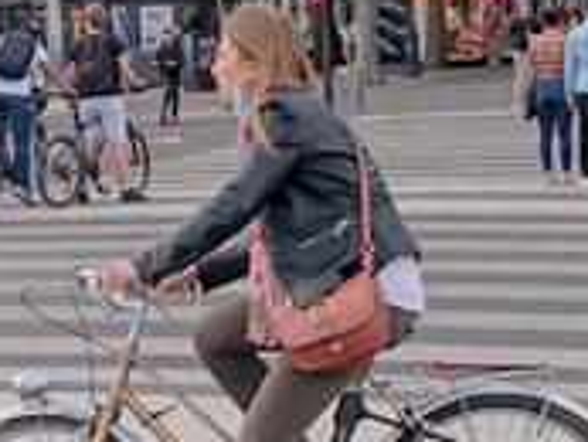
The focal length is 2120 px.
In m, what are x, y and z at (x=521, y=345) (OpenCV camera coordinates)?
(1.08, 0.59, 9.98)

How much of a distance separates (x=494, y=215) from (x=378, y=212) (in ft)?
36.1

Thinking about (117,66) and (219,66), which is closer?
(219,66)

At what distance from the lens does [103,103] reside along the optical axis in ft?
59.5

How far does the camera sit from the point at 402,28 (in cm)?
5644

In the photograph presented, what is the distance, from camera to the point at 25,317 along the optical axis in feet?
36.8

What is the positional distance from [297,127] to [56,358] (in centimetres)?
528

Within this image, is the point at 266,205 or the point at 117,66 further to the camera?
the point at 117,66

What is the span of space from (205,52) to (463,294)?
41.1 metres

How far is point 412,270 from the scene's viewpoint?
4950mm

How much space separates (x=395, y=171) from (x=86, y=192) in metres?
3.81

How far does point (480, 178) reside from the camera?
1949 centimetres

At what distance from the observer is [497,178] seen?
763 inches

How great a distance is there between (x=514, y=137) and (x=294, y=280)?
21666 mm

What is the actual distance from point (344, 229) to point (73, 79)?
13.7 metres

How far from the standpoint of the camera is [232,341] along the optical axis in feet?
16.4

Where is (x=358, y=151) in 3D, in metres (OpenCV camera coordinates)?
(0.15, -0.16, 4.82)

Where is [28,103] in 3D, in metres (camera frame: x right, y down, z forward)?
(-2.26, -1.00, 18.14)

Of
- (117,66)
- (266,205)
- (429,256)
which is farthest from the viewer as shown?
(117,66)

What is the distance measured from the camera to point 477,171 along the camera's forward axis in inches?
806

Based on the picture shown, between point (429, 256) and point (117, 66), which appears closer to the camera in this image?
point (429, 256)

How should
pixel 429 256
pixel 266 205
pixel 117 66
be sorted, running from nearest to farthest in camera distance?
pixel 266 205 → pixel 429 256 → pixel 117 66

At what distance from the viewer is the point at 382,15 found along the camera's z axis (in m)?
57.3
